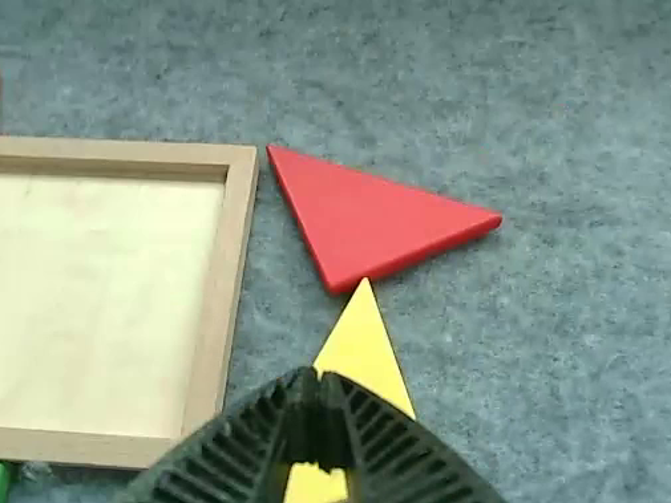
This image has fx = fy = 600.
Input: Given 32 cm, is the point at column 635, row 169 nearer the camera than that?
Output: Yes
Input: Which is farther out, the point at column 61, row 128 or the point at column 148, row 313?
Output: The point at column 61, row 128
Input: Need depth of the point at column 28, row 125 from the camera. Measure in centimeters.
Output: 25.7 cm
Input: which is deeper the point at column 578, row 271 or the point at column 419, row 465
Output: The point at column 578, row 271
